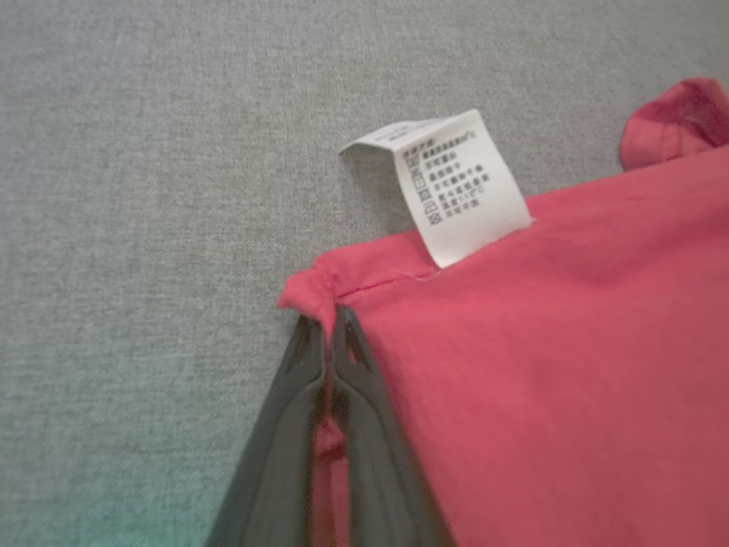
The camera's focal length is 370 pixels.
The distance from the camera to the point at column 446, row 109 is 5.2 in.
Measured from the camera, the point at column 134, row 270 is 3.5 in away.
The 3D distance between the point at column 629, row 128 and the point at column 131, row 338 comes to 7.0 in.
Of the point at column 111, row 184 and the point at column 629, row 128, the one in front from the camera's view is the point at column 111, row 184.
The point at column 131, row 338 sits 3.3 in from the camera.
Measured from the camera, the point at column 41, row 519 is 2.7 in away.
